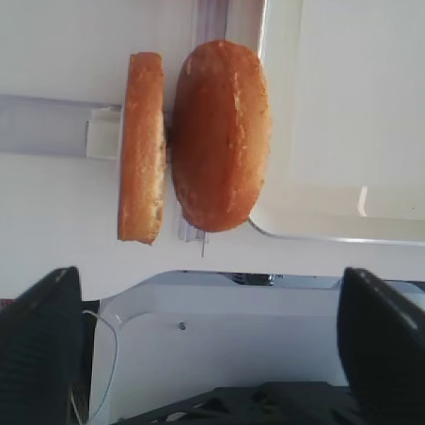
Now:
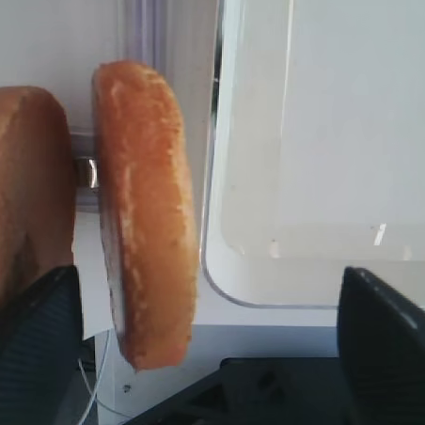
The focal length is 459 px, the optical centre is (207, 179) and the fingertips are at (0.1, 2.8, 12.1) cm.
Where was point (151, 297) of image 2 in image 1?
[249, 143]
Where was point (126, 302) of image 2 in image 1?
[233, 148]
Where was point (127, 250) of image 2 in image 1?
[237, 115]
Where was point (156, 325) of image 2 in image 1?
[248, 164]
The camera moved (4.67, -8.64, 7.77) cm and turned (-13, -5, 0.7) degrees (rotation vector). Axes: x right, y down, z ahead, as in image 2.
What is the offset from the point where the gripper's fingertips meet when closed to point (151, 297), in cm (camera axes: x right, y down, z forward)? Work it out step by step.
Match in image 1: (249, 143)
Lens distortion: small
Corrected for the turn = (249, 143) rotated by (13, 5, -0.7) degrees = (292, 32)
Shift in y = 32 - 297 = -265 px
Pixels from centre = 32 - 179 = -147 px
Depth = (focal length * move down - pixels from centre * move ahead) / shift = (459 * (-8.64) - (-147) * 7.77) / (-265) = (-3965.76 - (-1142.19)) / (-265) = -2823.57 / (-265) = 10.7 cm
Right of the camera = (x - centre x) * depth / focal length = (151 - 207) * 10.7 / 459 = -1.3 cm
Down from the camera = (y - centre y) * depth / focal length = (297 - 179) * 10.7 / 459 = 2.8 cm
From the fingertips = (right, down, depth) - fingertips = (-1.3, 2.8, 10.7) - (0.1, 2.8, 12.1) = (-1.4, 0.0, -1.4) cm
Between the fingers? yes
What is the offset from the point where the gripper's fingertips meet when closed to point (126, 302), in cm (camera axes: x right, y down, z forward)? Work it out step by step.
Match in image 1: (233, 148)
Lens distortion: small
Corrected for the turn = (233, 148) rotated by (13, 5, -0.7) degrees = (275, 38)
Shift in y = 38 - 302 = -264 px
Pixels from centre = 38 - 179 = -141 px
Depth = (focal length * move down - pixels from centre * move ahead) / shift = (459 * (-8.64) - (-141) * 7.77) / (-264) = (-3965.76 - (-1095.57)) / (-264) = -2870.19 / (-264) = 10.9 cm
Right of the camera = (x - centre x) * depth / focal length = (126 - 207) * 10.9 / 459 = -1.9 cm
Down from the camera = (y - centre y) * depth / focal length = (302 - 179) * 10.9 / 459 = 2.9 cm
From the fingertips = (right, down, depth) - fingertips = (-1.9, 2.9, 10.9) - (0.1, 2.8, 12.1) = (-2.0, 0.1, -1.2) cm
Between the fingers? maybe
